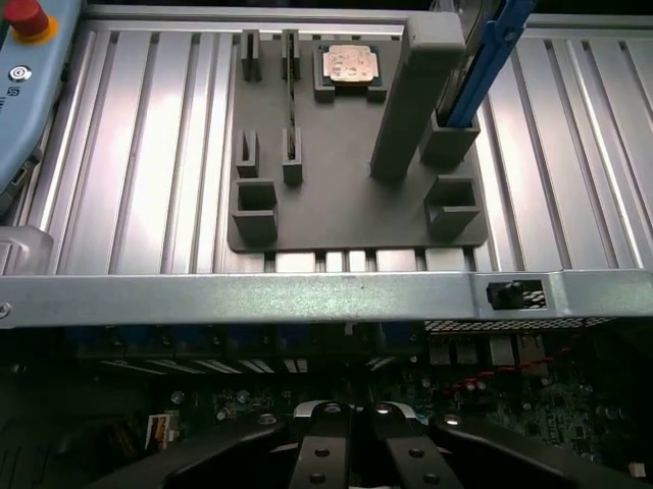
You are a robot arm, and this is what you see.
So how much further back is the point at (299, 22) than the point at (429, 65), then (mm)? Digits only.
192

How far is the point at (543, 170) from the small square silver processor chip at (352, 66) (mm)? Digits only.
197

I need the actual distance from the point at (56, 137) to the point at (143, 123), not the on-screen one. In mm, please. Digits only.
74

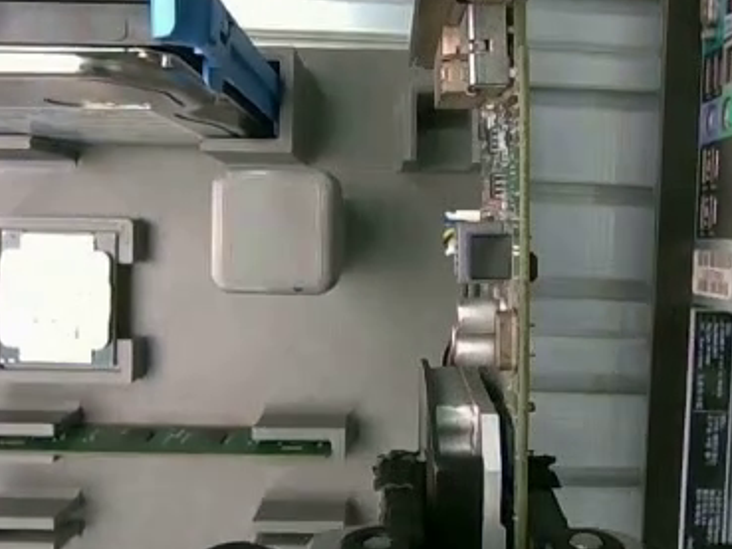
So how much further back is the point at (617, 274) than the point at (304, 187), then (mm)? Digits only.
141

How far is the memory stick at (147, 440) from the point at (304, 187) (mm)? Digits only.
174

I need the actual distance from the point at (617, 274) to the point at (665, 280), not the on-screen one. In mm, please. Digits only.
22

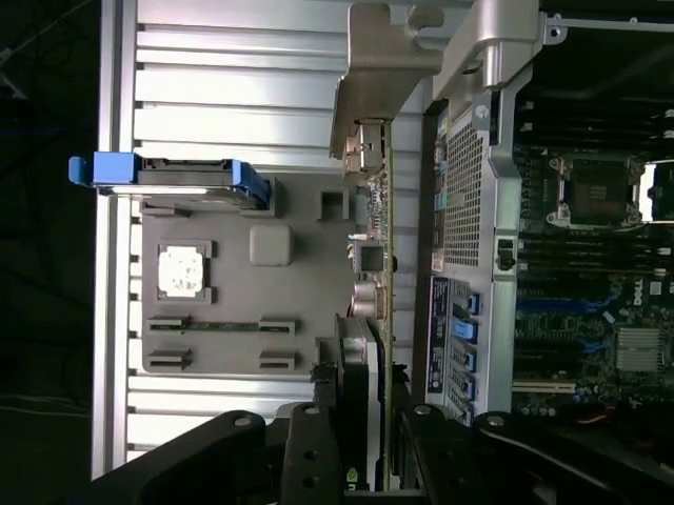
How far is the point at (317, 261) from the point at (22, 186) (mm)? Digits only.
1243

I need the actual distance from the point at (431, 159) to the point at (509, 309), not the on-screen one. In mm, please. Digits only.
197

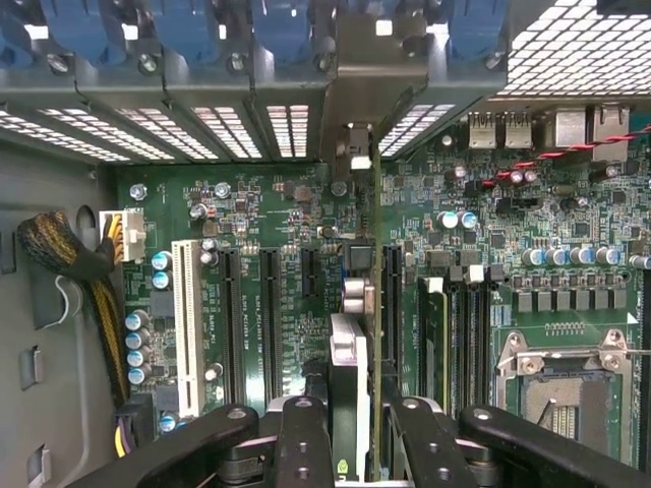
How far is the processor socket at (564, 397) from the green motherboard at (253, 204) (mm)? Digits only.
195

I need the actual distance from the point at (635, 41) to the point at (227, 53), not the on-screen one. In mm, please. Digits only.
121

